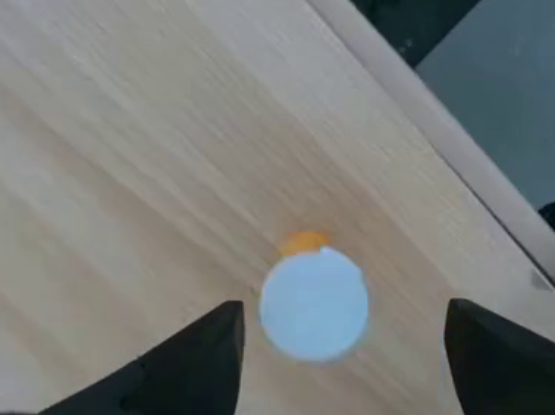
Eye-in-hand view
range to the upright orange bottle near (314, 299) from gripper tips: 0.9 cm
